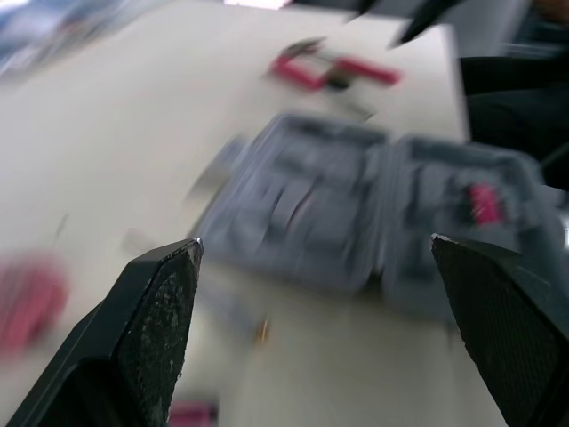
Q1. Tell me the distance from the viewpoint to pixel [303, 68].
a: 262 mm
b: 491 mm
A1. b

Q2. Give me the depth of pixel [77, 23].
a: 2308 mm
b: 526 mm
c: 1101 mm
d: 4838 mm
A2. b

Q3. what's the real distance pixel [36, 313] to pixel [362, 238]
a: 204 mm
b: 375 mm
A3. a

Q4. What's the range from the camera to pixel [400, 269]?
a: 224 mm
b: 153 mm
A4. a

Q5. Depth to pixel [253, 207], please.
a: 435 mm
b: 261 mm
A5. b

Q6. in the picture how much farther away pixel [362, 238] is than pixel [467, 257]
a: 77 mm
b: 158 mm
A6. b

